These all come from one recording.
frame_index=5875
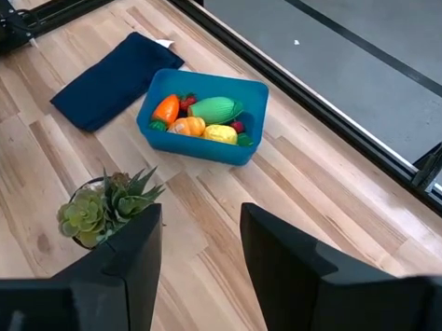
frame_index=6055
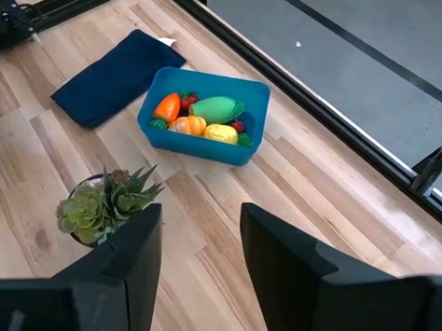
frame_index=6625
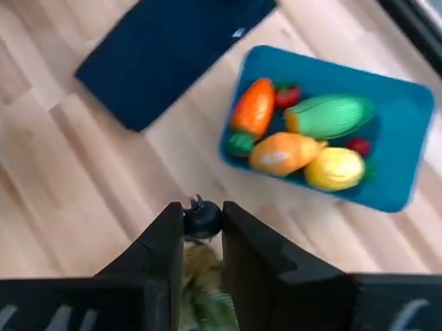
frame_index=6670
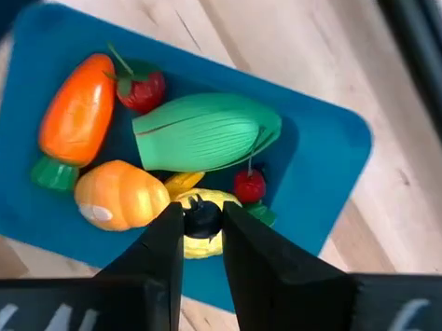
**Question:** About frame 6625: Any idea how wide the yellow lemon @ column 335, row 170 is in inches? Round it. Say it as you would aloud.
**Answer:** Two inches.

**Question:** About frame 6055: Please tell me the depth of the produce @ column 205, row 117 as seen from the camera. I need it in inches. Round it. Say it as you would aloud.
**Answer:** Nineteen inches.

